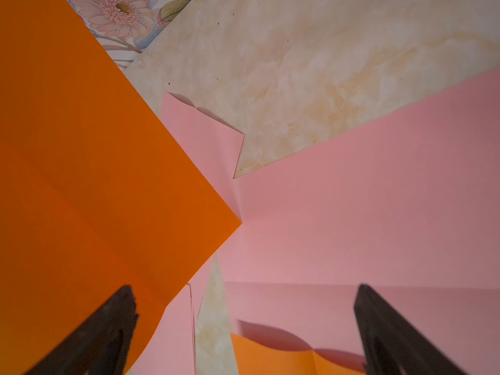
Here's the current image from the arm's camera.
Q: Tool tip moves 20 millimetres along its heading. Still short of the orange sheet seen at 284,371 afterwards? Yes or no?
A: yes
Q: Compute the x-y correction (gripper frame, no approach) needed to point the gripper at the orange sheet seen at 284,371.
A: Shift 3.5 centimetres to the right and 16.2 centimetres down.
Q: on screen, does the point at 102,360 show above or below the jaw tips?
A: The point at 102,360 appears below the jaw tips in the picture.
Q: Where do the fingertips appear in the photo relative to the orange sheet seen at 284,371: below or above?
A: In the photo, the fingertips are above the orange sheet seen at 284,371.
